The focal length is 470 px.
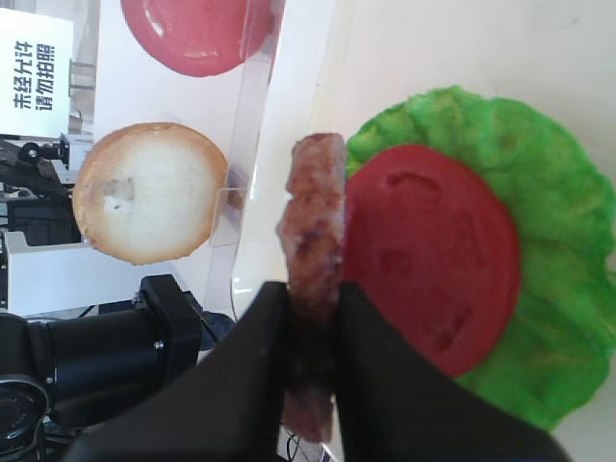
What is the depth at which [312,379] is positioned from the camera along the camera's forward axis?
0.114 meters

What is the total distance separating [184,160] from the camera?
0.973 feet

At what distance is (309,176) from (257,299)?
3.3 centimetres

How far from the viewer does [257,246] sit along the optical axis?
0.923 feet

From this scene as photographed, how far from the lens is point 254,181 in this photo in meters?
0.263

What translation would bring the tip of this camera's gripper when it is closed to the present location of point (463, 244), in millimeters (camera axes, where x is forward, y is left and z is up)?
(25, -48, 16)

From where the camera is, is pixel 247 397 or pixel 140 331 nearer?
pixel 247 397

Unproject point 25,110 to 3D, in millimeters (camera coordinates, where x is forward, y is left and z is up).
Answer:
(2533, 1525, 563)

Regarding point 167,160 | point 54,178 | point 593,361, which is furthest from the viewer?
point 54,178

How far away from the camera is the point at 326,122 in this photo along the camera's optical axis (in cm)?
24.3

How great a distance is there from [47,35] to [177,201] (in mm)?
2658

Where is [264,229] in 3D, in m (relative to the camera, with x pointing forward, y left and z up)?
(0.278, 0.028, -0.008)

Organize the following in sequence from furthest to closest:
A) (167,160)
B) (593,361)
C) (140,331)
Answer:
(140,331) → (167,160) → (593,361)

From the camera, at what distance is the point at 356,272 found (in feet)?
0.607

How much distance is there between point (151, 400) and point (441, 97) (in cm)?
13.2

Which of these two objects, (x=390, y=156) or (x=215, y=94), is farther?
(x=215, y=94)

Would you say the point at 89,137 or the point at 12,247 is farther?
the point at 89,137

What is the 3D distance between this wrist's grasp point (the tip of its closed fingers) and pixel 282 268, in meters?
0.169

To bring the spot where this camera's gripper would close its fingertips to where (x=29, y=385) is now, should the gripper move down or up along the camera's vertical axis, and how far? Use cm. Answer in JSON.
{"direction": "down", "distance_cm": 10.4}

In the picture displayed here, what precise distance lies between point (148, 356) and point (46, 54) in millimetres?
2585

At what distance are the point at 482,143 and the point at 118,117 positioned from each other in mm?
511

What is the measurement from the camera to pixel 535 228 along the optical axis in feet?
0.443

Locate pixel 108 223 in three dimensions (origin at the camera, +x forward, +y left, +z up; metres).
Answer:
(0.283, 0.121, -0.005)

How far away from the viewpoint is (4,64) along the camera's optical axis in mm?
2397

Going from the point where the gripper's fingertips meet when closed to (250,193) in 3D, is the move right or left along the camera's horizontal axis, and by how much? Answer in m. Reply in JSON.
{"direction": "left", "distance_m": 0.034}

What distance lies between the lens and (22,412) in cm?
36.1
